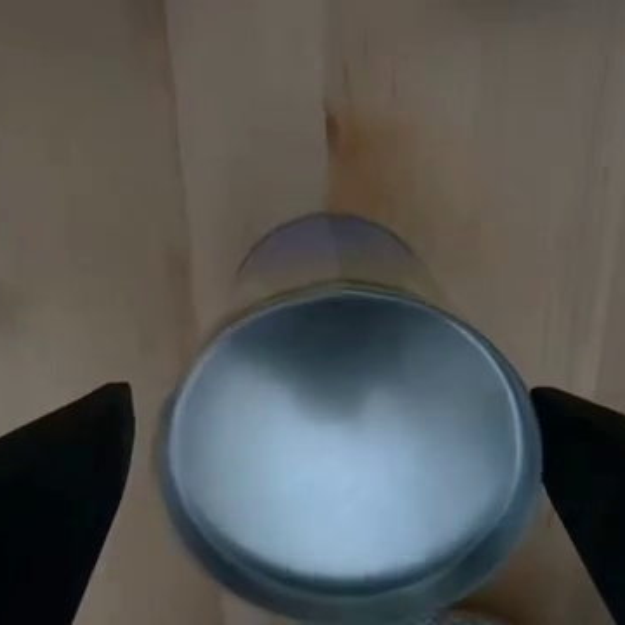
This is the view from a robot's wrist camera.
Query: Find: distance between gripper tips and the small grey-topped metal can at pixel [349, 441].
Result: approx 15 mm
